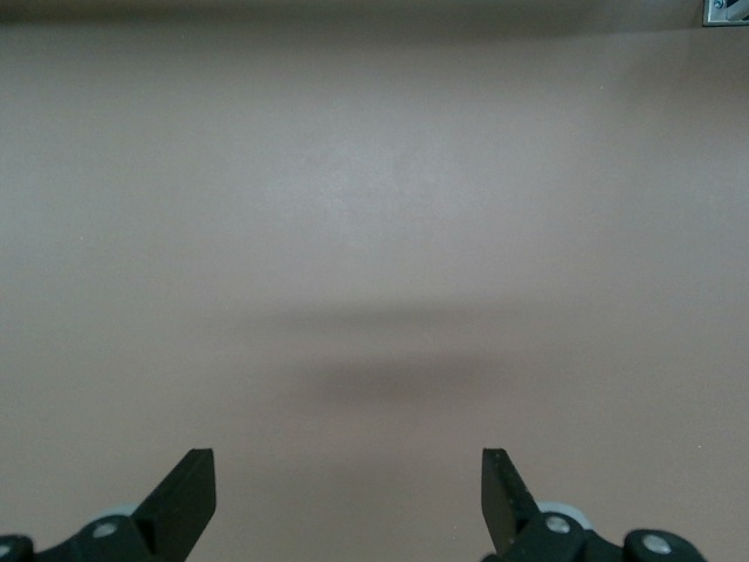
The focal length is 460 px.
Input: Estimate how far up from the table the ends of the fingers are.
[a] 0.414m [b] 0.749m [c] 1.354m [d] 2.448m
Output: a
